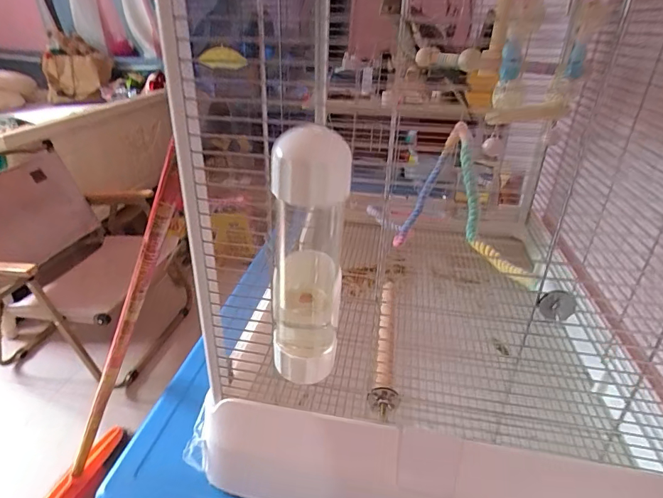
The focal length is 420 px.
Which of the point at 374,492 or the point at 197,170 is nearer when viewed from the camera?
the point at 197,170

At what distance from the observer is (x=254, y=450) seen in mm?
441

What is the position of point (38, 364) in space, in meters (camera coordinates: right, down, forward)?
(-0.909, 0.359, 1.266)

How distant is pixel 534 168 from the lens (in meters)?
0.834

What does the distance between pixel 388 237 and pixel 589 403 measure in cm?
50.0

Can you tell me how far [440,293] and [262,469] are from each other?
1.599 feet

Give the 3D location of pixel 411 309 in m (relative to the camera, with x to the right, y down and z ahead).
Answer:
(0.129, 0.098, 0.702)

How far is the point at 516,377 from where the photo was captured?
1.923 feet

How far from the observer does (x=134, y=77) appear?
2.130m

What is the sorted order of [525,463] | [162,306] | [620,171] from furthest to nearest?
1. [162,306]
2. [620,171]
3. [525,463]

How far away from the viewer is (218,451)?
454mm

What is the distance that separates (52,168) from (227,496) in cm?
126.4

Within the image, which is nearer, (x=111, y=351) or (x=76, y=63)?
(x=111, y=351)

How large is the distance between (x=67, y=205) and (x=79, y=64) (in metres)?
1.115

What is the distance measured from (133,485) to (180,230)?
140.1 centimetres

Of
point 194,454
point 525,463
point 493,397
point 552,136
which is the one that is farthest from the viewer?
point 552,136

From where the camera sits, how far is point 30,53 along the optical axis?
2206mm

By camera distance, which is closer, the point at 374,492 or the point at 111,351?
the point at 374,492

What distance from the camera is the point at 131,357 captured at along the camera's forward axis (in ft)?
4.279

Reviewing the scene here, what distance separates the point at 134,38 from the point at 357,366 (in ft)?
7.190

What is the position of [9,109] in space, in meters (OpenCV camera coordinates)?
(-1.540, -0.667, 1.944)

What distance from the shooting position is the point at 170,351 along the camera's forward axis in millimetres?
1390

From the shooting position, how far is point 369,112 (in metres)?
1.377
